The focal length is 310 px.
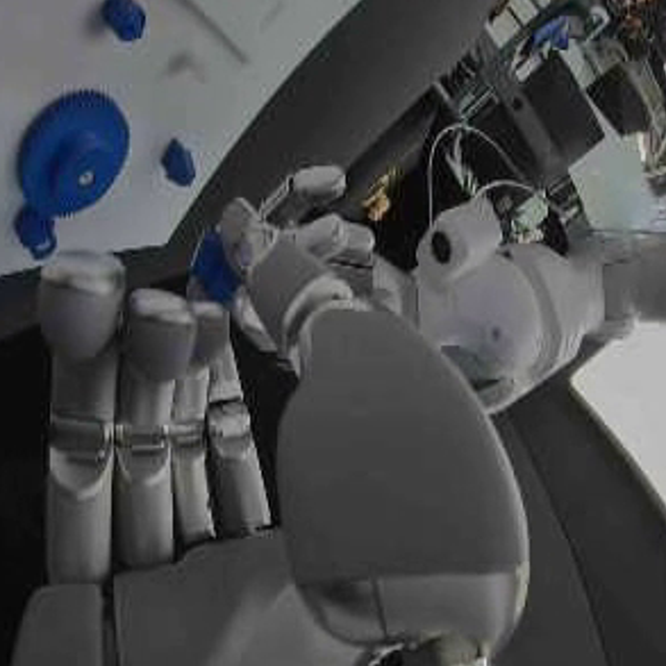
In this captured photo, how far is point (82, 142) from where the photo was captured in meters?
0.098

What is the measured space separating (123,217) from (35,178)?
0.339 feet

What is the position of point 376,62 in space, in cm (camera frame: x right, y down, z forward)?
(6.1, -25.2, 31.4)

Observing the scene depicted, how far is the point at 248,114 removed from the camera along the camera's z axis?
22.2 cm

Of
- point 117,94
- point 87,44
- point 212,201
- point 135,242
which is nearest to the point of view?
point 87,44

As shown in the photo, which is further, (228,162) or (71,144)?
(228,162)

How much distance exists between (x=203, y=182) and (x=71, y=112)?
16.5 centimetres

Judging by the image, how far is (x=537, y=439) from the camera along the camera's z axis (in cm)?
215.1

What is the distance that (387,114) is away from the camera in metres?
0.509

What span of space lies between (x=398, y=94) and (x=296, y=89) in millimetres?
286

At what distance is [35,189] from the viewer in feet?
0.305

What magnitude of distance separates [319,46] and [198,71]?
0.124 metres

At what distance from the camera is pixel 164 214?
238 millimetres

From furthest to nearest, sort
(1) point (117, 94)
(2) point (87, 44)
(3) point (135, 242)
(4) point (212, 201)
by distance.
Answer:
(4) point (212, 201) > (3) point (135, 242) > (1) point (117, 94) > (2) point (87, 44)

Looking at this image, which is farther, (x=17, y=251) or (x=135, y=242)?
(x=135, y=242)

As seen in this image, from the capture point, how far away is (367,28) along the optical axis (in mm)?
244

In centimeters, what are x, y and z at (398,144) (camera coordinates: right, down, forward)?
(33.0, -70.3, 135.5)

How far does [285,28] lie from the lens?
166 millimetres

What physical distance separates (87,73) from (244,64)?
4.23 inches

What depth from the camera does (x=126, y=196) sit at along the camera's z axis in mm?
175

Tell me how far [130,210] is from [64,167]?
103mm

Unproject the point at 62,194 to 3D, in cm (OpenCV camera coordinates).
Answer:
(-12.4, -5.6, 10.2)

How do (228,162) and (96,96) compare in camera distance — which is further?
(228,162)
